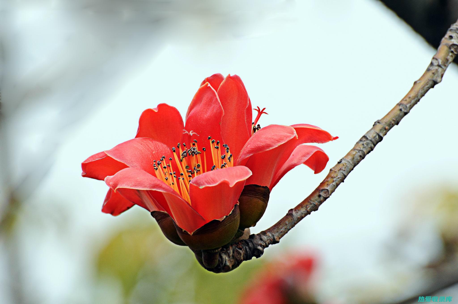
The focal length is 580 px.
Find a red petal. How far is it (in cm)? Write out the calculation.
Position in the image: (154, 194)
Edges: (116, 173), (204, 224)
Apparent size = sqrt((204 - 116)^2 + (224 - 173)^2) = 102 px
Real size: about 4.4 cm
Distance from the camera = focal length * real size / apparent size = 580 * 4.4 / 102 = 25.0 cm
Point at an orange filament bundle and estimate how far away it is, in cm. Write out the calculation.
Position in the image: (191, 164)
Edges: (158, 178), (228, 149)
Apparent size = sqrt((228 - 158)^2 + (178 - 149)^2) = 76 px
Real size: about 3.7 cm
Distance from the camera = focal length * real size / apparent size = 580 * 3.7 / 76 = 28.2 cm
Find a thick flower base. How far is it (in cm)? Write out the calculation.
Position in the image: (212, 232)
Edges: (185, 243), (239, 221)
Apparent size = sqrt((239 - 185)^2 + (243 - 221)^2) = 58 px
Real size: about 2.6 cm
Distance from the camera = focal length * real size / apparent size = 580 * 2.6 / 58 = 26.0 cm
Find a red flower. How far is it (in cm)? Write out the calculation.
Position in the image: (202, 156)
Edges: (85, 176), (327, 132)
Apparent size = sqrt((327 - 85)^2 + (176 - 132)^2) = 246 px
Real size: about 11.7 cm
Distance from the camera = focal length * real size / apparent size = 580 * 11.7 / 246 = 27.6 cm
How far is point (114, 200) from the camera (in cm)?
29.2
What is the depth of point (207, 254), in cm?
26.3
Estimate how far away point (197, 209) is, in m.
0.253
